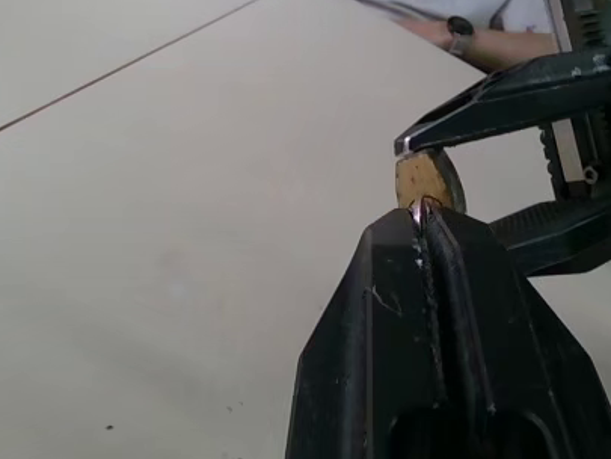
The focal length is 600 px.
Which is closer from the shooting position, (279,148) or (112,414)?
(112,414)

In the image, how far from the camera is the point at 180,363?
0.215 m

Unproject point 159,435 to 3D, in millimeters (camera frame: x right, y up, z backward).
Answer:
(-45, -63, -194)

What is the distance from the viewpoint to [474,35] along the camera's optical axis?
0.830 metres

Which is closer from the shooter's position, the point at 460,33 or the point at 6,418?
the point at 6,418

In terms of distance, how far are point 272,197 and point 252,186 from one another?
0.45 inches

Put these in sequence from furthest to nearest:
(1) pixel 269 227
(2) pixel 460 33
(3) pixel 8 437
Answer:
(2) pixel 460 33 > (1) pixel 269 227 > (3) pixel 8 437

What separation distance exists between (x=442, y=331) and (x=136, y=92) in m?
0.295

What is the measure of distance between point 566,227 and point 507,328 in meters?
0.079

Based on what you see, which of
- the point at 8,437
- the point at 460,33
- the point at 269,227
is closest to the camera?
the point at 8,437

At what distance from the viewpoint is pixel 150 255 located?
0.246 m

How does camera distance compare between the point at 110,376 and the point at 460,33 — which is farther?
the point at 460,33

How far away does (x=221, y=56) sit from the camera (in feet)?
1.323

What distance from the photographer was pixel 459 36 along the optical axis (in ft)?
2.691

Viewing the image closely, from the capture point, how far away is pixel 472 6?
3.064ft

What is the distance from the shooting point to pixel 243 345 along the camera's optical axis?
0.760ft

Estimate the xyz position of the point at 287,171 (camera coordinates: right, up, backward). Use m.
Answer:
(-0.010, 0.032, -0.331)

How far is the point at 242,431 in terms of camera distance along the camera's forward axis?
206 mm

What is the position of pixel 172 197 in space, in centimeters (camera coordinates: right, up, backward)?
(-6.0, 1.5, -27.7)

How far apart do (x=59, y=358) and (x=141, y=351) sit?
25 mm

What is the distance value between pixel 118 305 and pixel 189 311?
0.084 ft

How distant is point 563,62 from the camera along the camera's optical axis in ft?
0.426

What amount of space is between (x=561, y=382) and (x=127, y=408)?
0.535 ft
